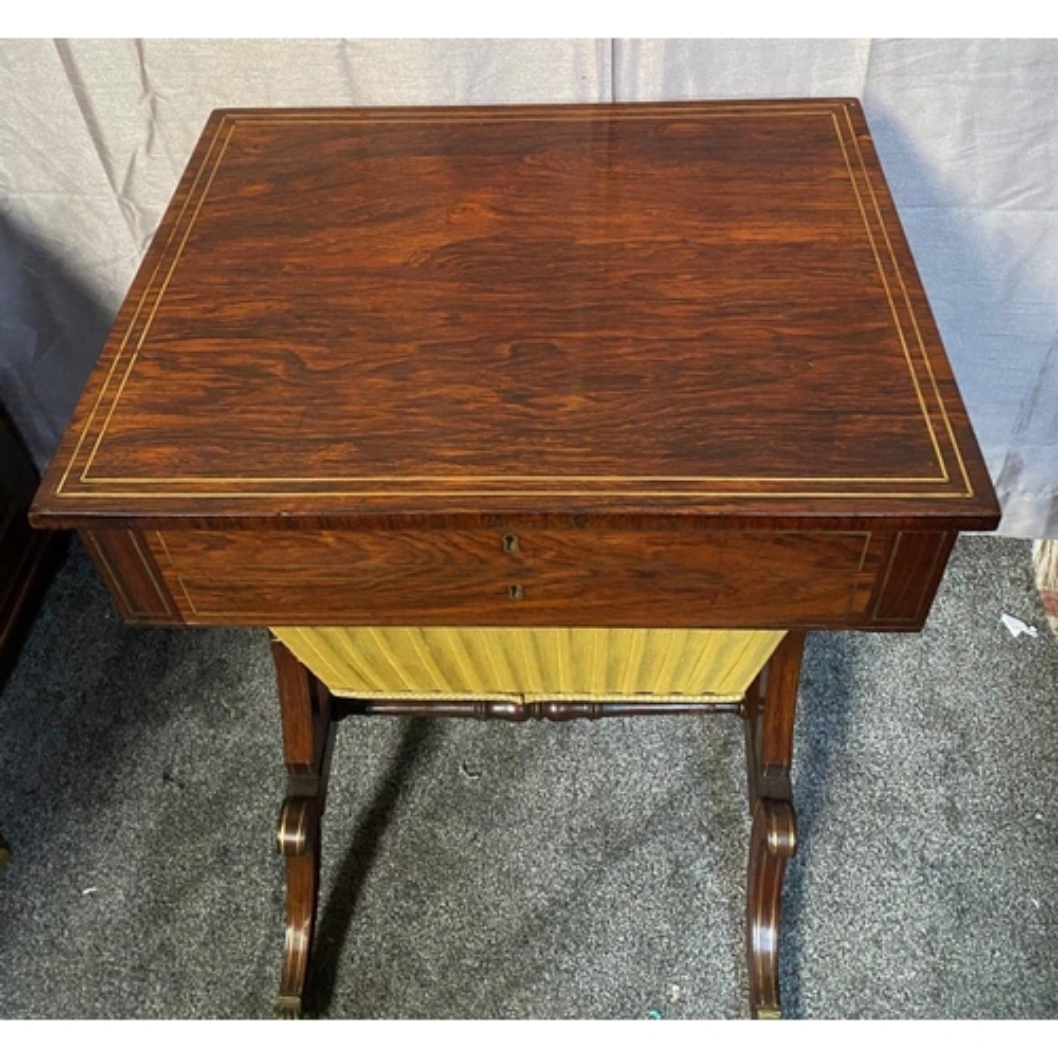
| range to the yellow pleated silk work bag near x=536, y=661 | 122.6 centimetres |
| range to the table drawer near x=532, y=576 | 101.4 centimetres |
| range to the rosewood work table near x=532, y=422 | 101.5 centimetres |
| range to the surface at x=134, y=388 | 105.2 centimetres |
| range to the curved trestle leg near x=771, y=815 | 128.0 centimetres |
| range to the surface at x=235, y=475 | 99.3 centimetres |
